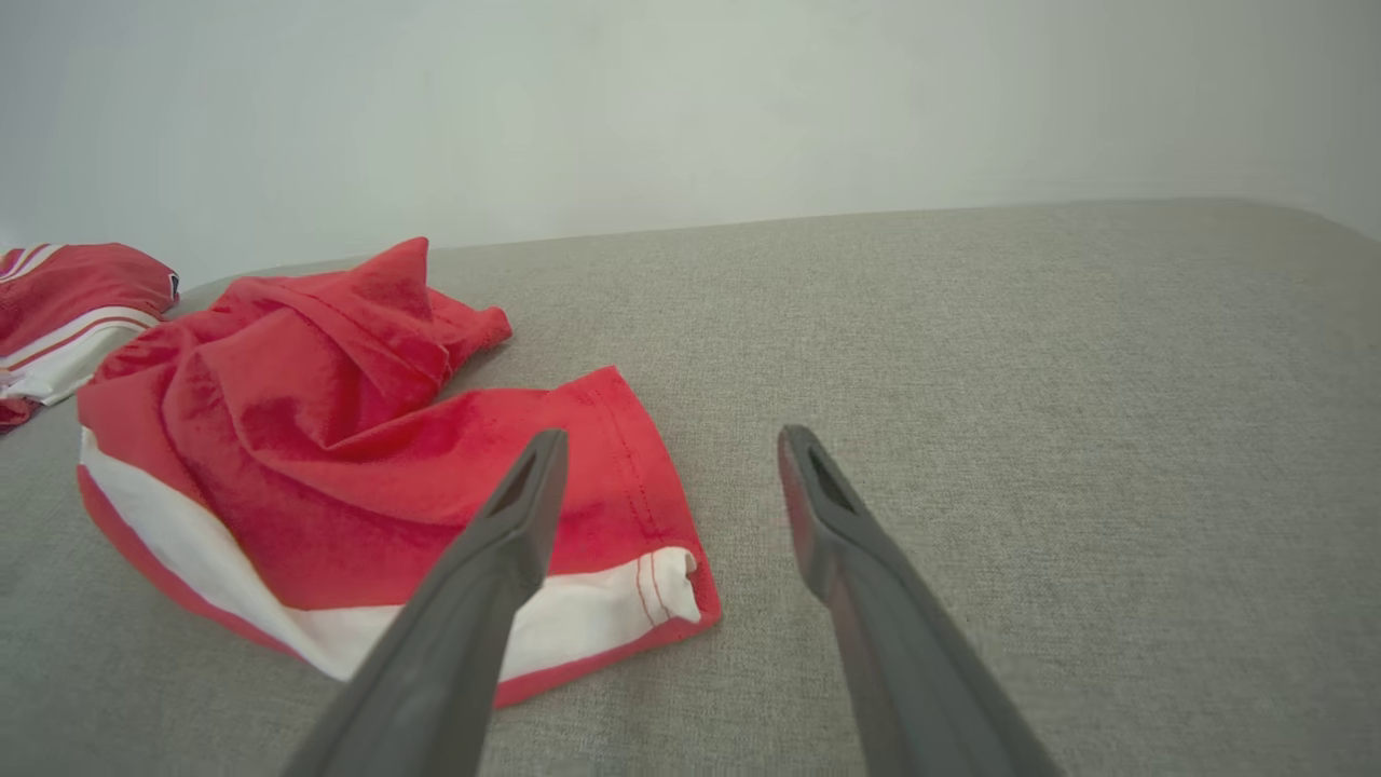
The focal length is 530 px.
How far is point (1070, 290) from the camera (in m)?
0.273
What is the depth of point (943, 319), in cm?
26.3
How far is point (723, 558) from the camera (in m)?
0.182
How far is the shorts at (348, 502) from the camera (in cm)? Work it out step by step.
True size ≈ 18.5 cm
Edge pixels: (149, 579), (632, 393)
Size in the image = √((632 − 149)² + (579 − 393)²) = 518 px
Depth = focal length × true size ÷ size in the image = 530 × 18.5 ÷ 518 = 18.9 cm
